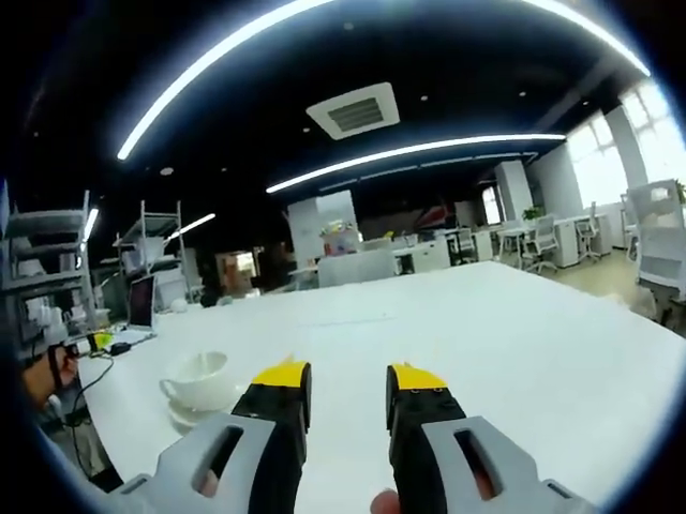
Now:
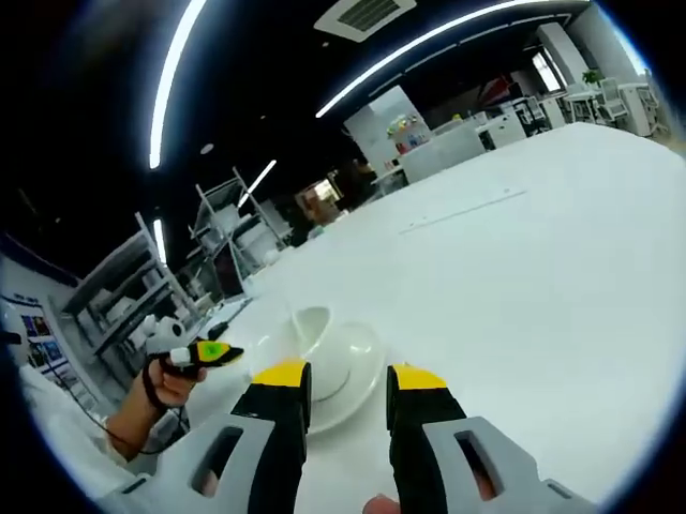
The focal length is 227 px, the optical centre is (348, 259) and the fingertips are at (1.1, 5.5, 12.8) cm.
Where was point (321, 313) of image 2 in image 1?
[221, 358]
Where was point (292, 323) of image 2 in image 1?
[199, 359]
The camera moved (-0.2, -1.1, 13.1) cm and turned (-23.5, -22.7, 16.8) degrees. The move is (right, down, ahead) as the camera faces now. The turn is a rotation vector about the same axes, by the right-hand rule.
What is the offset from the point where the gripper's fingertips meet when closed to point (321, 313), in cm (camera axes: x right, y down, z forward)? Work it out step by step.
In image 1: (221, 358)
Lens distortion: too large to triangulate
Depth ~ 20.8 cm
Right of the camera ~ -2.6 cm
Down from the camera ~ 5.1 cm
Offset = (right, down, depth) - fingertips = (-2.6, 5.1, 20.8) - (1.1, 5.5, 12.8) = (-3.7, -0.4, 8.0) cm
Between the fingers? no
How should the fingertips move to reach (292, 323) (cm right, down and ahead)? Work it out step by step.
In image 1: (199, 359)
Lens distortion: too large to triangulate
Depth ~ 23.0 cm
Right of the camera ~ -6.0 cm
Down from the camera ~ 6.9 cm
Offset = (right, down, depth) - fingertips = (-6.0, 6.9, 23.0) - (1.1, 5.5, 12.8) = (-7.1, 1.4, 10.2) cm
Between the fingers? no
